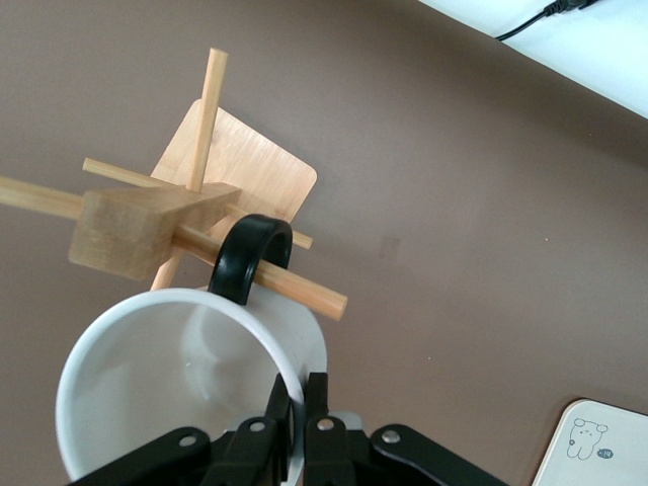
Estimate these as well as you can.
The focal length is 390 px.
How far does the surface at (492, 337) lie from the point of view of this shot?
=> 21.1 in
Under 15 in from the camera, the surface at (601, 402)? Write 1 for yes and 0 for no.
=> 0
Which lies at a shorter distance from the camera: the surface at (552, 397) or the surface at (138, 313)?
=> The surface at (138, 313)
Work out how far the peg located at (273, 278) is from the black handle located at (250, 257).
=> 0.6 in
